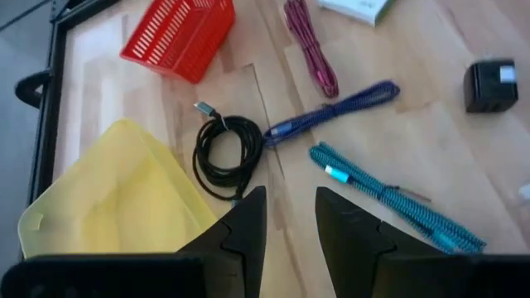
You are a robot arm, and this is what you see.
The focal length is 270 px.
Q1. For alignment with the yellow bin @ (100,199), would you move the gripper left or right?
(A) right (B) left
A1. B

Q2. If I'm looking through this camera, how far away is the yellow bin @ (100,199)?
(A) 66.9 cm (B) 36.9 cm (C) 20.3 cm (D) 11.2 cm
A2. B

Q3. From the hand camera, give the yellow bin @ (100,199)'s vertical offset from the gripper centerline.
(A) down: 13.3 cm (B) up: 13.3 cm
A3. A

